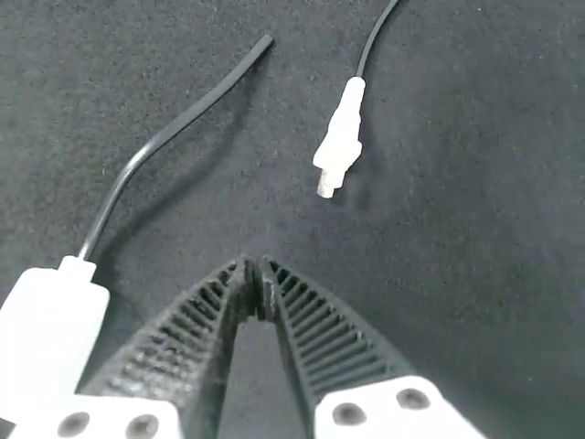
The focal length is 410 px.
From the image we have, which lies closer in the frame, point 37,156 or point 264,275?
point 264,275

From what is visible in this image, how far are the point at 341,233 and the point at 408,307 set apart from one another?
40 millimetres

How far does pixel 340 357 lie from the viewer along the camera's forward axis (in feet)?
0.285

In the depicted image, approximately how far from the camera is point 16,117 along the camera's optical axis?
0.595 feet

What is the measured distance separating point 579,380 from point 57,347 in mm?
196

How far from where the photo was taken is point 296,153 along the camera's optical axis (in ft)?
0.586

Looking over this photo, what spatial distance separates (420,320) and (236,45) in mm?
142

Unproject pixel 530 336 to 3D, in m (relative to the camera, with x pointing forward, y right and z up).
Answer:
(0.164, 0.096, -0.048)

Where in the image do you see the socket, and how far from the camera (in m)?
[43,336], 0.145 m

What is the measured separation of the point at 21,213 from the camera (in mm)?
173

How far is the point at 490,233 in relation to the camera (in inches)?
6.78

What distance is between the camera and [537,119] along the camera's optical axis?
0.180 m

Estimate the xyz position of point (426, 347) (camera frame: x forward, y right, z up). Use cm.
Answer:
(16.4, 5.5, -5.3)

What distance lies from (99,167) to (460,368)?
168mm

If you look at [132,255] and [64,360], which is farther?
[132,255]

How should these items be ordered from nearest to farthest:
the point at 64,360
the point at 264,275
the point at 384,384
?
the point at 384,384 < the point at 264,275 < the point at 64,360

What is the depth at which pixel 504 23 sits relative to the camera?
187 mm

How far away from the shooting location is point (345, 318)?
0.097 meters
